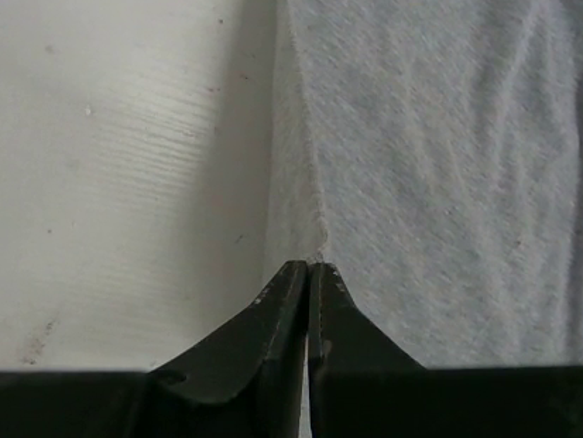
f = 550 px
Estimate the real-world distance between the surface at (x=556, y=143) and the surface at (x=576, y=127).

2.2 centimeters.

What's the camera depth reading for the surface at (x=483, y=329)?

28.6 centimeters.

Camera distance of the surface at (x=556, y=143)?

31.7 centimeters.

